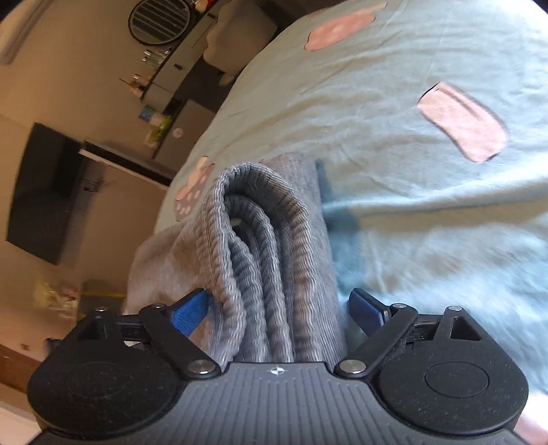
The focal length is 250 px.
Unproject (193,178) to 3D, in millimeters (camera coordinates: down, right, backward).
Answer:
(-115, -174, -489)

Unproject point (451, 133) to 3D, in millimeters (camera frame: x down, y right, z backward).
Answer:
(-63, 108, -123)

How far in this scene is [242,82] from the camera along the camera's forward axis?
1.714ft

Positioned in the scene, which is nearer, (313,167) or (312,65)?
(313,167)

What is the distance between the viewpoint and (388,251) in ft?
0.444

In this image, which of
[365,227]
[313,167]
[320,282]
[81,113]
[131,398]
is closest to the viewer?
[131,398]

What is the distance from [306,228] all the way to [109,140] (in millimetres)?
1883

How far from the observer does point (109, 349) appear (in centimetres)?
5.5

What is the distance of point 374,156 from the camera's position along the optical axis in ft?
0.544

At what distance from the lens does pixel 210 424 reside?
3.8cm

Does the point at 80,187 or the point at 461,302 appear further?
the point at 80,187

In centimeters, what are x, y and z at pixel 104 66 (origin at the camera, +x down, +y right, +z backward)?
(-116.5, -120.6, -115.7)

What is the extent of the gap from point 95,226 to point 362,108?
7.008ft

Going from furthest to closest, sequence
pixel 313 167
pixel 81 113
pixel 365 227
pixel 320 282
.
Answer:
pixel 81 113 > pixel 313 167 > pixel 365 227 > pixel 320 282

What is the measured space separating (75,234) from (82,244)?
0.109 meters

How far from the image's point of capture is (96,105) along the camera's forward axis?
1263mm

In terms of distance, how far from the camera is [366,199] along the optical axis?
6.22 inches

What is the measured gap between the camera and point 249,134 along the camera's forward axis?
35.7cm

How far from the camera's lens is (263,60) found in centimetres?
48.8

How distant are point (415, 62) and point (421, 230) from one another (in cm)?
16.1

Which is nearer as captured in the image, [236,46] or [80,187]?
[236,46]

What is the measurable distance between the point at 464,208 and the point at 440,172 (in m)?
0.028

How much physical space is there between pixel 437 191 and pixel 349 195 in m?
0.064
